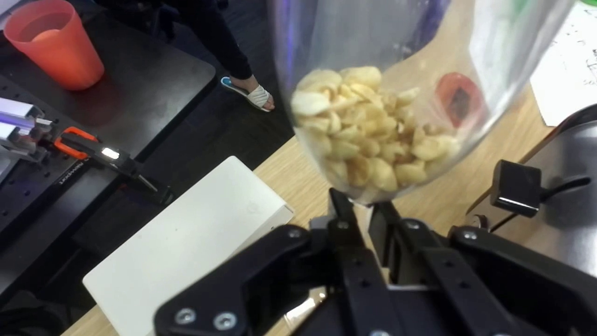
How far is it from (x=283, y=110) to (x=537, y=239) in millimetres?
1280

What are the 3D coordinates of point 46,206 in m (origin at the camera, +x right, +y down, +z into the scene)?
(-0.256, 0.038, 0.348)

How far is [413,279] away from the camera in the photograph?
0.358 ft

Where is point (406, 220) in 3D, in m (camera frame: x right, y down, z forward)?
(0.041, 0.020, 0.132)

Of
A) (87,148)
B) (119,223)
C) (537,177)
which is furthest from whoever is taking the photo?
(119,223)

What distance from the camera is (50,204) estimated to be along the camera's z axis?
0.349 meters

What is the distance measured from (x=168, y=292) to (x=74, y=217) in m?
0.149

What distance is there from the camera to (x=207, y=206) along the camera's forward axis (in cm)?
30.6

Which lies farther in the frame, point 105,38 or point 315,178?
point 105,38

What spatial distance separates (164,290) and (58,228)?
0.150 m

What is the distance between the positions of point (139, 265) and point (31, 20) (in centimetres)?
31.6

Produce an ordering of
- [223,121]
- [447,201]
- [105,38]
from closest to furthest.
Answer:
1. [447,201]
2. [105,38]
3. [223,121]

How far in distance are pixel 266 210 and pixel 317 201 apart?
8.5 centimetres

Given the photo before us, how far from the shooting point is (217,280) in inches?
3.76

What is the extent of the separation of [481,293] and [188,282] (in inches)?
9.44

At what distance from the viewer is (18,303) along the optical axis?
0.406 meters

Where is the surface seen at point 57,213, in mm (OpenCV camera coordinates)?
(-243, 44, 344)

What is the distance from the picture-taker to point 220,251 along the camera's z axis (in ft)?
0.936

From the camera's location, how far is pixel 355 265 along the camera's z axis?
0.096 meters

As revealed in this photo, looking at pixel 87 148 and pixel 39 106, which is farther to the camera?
pixel 39 106

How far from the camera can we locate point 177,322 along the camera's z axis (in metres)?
0.081

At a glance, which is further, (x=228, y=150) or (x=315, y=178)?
(x=228, y=150)

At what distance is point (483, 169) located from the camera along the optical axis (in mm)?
394
